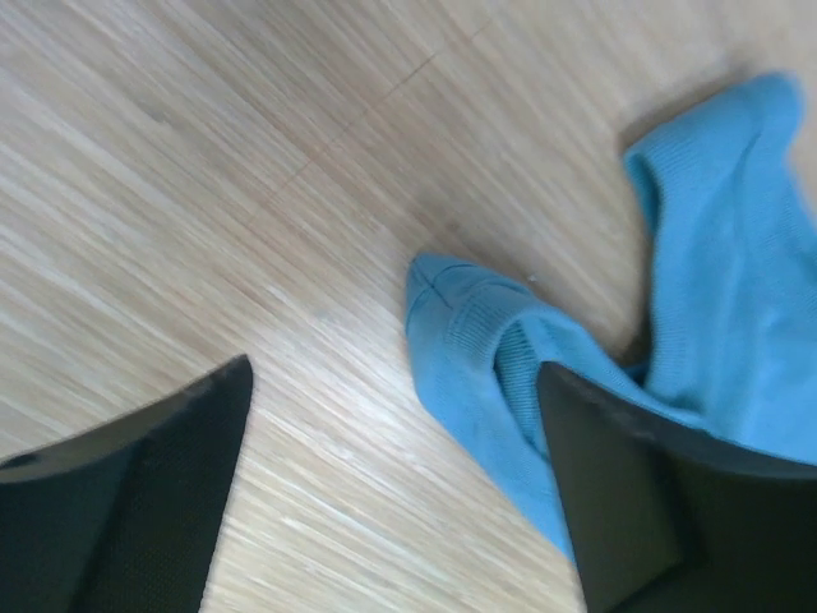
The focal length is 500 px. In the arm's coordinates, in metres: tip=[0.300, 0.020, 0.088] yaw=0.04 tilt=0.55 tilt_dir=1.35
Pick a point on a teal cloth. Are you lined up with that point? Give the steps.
Teal cloth: pixel (730, 373)
Going straight down, the gripper lands at: (371, 287)
Error right in the picture ≈ 0.197 m
Error up in the picture ≈ -0.059 m
Picture right, in the arm's axes = (cos(yaw), sin(yaw)) = (cos(0.04), sin(0.04)) = (0.999, 0.040)
Picture up, in the arm's axes = (-sin(yaw), cos(yaw)) = (-0.040, 0.999)
Move = error right × picture right + error up × picture up = 0.197 × (0.999, 0.040) + (-0.059) × (-0.040, 0.999) = (0.199, -0.051) m
Target = tip + move = (0.300, 0.020) + (0.199, -0.051) = (0.499, -0.031) m
Distance to move = √(0.199² + (-0.051)²) = 0.205 m
Lined up (within 0.02 m)? 0.205 ≥ 0.02, so no
